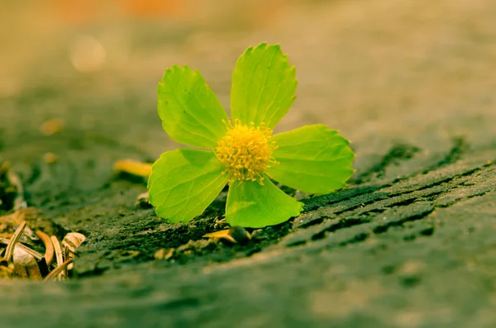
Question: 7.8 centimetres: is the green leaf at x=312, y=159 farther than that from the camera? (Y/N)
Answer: Y

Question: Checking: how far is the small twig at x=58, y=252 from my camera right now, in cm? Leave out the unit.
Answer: 13.4

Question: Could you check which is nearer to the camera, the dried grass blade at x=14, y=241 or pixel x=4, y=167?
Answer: dried grass blade at x=14, y=241

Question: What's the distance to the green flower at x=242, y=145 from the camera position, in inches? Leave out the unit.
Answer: 5.3

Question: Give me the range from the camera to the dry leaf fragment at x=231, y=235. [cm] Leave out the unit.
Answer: 12.4

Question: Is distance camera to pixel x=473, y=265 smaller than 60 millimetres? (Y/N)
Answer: N

